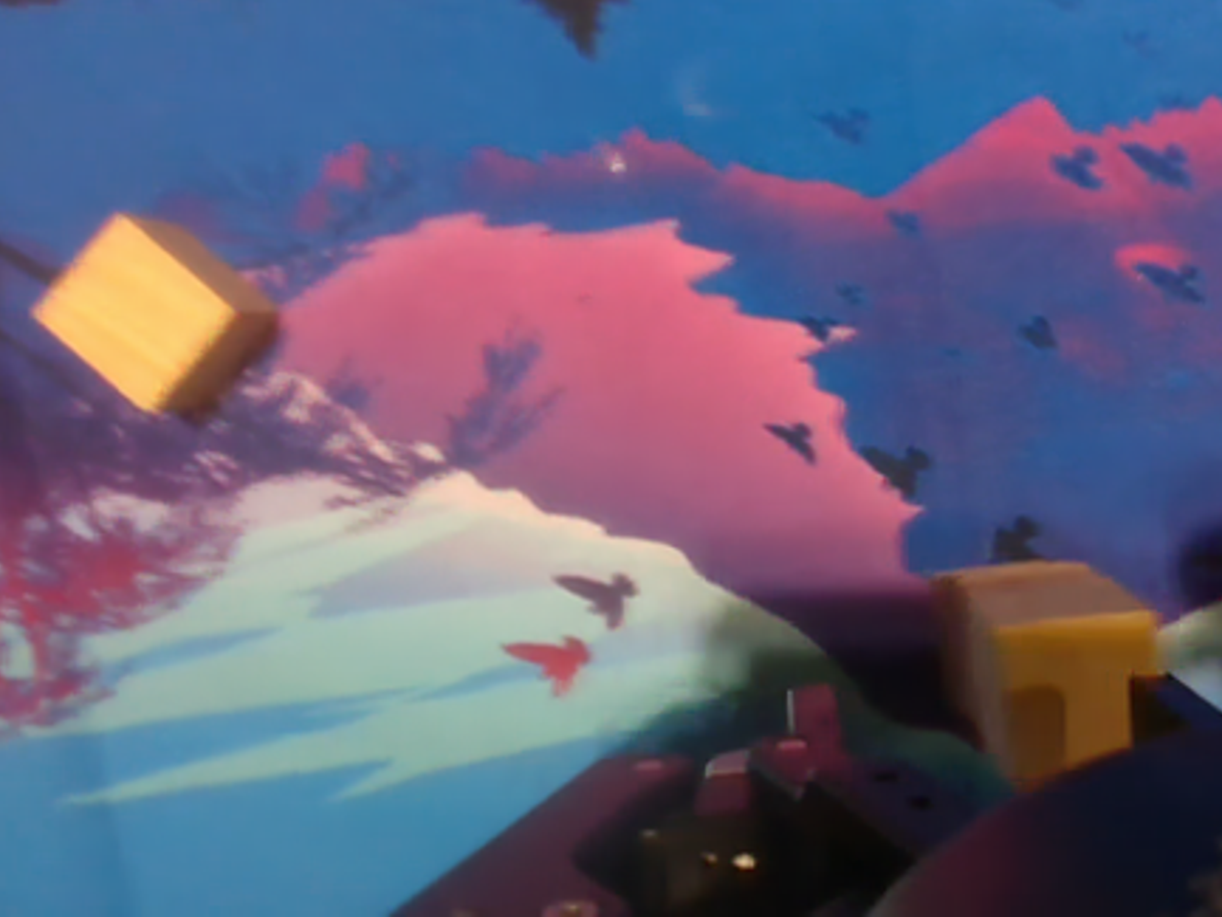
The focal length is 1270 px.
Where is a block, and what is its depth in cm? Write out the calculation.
Pixel: (150, 308)
Edges: (82, 248), (234, 379)
Size in the image = √((234 - 82)² + (379 - 248)²) = 201 px
Actual size ≈ 4.2 cm
Depth = focal length · actual size / size in the image = 1270 · 4.2 / 201 = 26.5 cm
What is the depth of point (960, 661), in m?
0.276
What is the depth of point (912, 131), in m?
0.304
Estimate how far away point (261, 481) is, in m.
0.302
